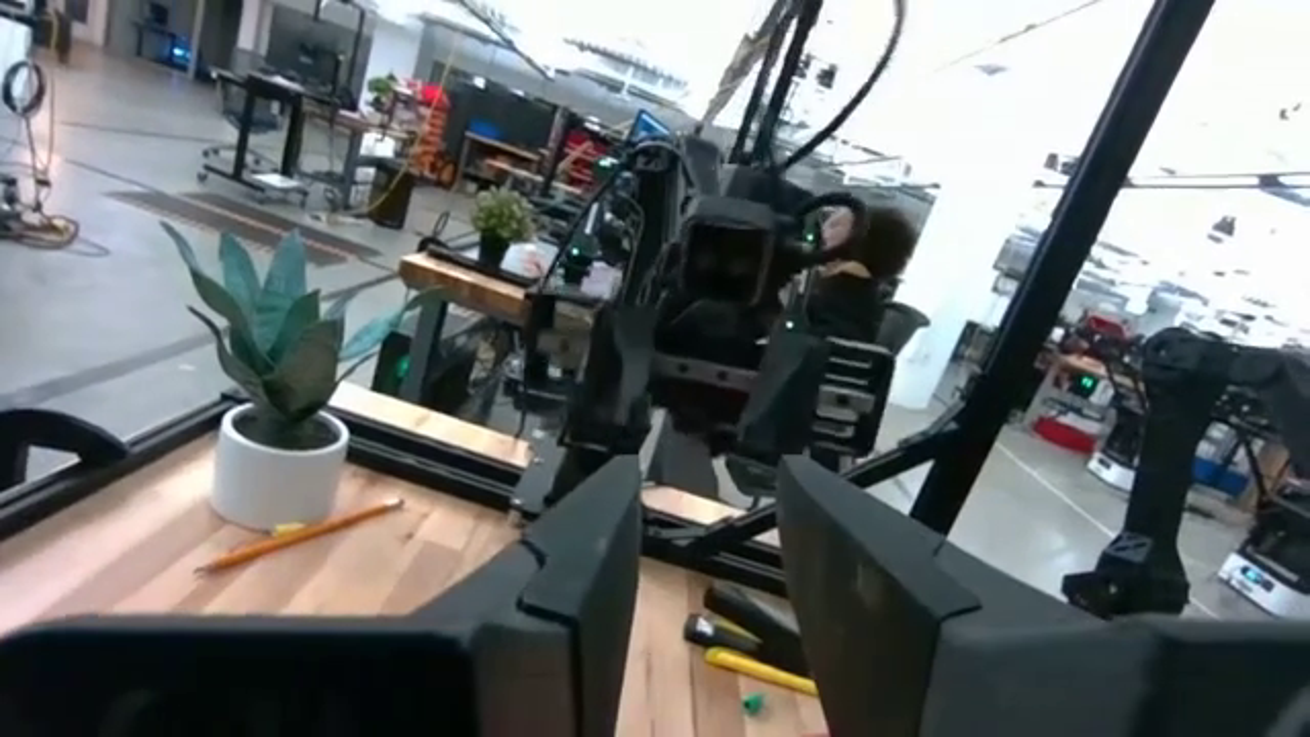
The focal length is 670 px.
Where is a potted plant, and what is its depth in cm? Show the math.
Position in the image: (502, 211)
Endpoints: (503, 189), (503, 254)
Span in the image = 254 - 189 = 65 px
True span ~ 19.0 cm
Distance from the camera = focal length * true span / span in the image = 670 * 19.0 / 65 = 195.8 cm
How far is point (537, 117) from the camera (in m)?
4.875
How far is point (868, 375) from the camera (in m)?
0.344
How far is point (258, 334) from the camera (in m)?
0.530
